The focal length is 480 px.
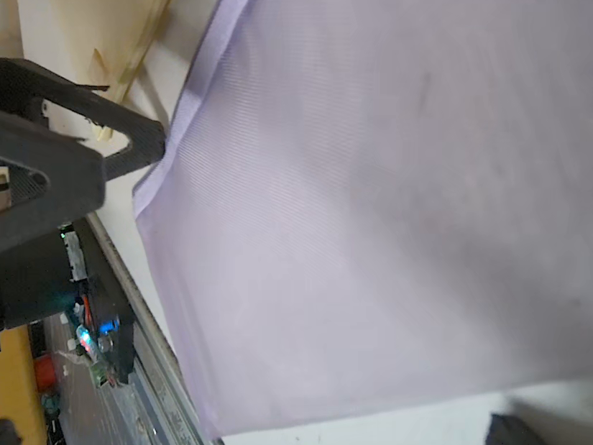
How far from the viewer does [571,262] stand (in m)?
0.087

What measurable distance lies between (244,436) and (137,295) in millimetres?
132

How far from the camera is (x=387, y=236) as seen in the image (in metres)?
0.117

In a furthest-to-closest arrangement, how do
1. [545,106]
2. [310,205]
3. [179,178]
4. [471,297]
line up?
[179,178] > [310,205] > [471,297] > [545,106]

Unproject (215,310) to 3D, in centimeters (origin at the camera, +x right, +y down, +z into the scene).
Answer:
(-3.4, 3.4, 20.4)

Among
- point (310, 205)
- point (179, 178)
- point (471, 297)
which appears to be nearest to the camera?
point (471, 297)

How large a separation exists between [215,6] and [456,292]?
0.106 metres

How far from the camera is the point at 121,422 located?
40.6 cm

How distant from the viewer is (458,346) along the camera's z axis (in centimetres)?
11.0

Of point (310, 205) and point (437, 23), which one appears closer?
point (437, 23)

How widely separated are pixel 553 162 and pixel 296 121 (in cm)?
6.4

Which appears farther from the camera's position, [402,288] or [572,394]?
[402,288]

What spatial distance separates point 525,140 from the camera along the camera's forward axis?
87 millimetres

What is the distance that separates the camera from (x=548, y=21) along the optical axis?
0.078m

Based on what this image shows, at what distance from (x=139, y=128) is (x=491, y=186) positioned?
5.61 inches

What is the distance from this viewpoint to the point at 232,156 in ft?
0.529

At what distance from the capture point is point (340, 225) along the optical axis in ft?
0.418

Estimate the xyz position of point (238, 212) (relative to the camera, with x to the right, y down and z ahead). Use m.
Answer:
(-0.021, -0.004, 0.167)

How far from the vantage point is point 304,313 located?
0.496ft

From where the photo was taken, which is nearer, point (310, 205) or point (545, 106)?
point (545, 106)

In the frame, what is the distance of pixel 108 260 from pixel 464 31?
31.2 cm

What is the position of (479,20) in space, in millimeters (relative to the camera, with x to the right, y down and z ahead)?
(31, -33, 85)

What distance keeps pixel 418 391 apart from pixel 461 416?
0.011 m
